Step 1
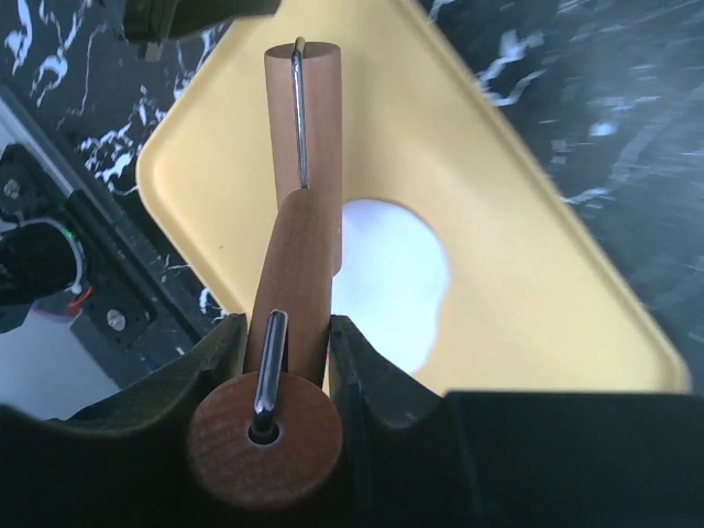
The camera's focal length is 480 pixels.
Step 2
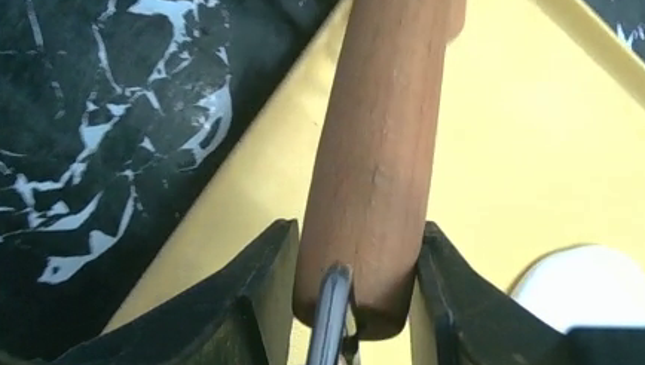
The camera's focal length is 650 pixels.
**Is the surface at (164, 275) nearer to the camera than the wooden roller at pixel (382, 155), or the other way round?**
the wooden roller at pixel (382, 155)

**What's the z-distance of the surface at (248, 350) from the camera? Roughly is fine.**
~11 centimetres

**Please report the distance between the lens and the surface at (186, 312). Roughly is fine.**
~9 centimetres

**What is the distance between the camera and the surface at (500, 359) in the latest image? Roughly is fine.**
~7 centimetres

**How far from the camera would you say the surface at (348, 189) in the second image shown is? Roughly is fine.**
~12 centimetres

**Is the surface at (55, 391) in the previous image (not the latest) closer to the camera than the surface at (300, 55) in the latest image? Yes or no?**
no

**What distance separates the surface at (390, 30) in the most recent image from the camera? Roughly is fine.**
~14 centimetres

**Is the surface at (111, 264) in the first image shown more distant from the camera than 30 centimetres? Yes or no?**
yes

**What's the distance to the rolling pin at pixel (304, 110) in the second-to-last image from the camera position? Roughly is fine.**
~19 centimetres

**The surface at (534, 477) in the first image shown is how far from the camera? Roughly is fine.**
~3 centimetres

